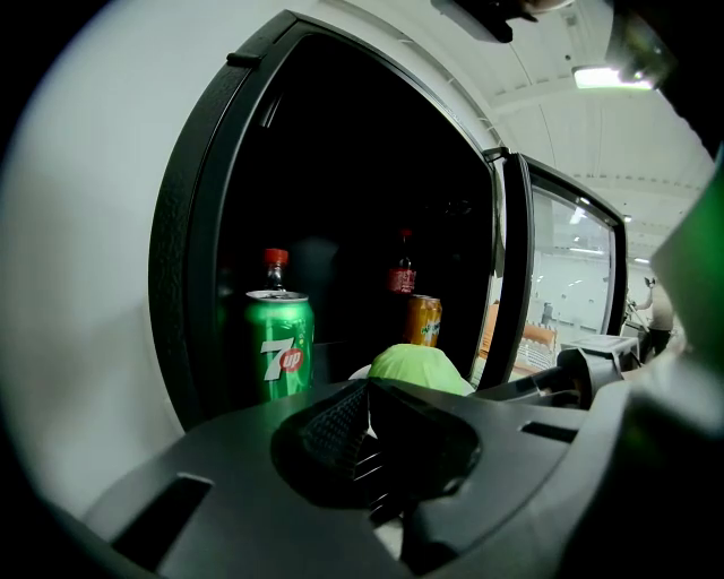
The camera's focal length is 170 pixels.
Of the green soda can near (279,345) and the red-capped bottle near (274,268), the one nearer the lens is the green soda can.
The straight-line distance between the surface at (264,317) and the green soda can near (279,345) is 2.4 centimetres.
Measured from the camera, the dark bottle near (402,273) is 30.7 centimetres away.
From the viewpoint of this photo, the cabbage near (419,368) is 13.9 centimetres away.
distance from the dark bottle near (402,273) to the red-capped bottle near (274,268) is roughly 21.3 centimetres
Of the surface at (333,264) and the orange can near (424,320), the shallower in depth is the orange can near (424,320).
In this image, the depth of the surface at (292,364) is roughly 12.1 centimetres.
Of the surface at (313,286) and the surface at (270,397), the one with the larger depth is the surface at (313,286).
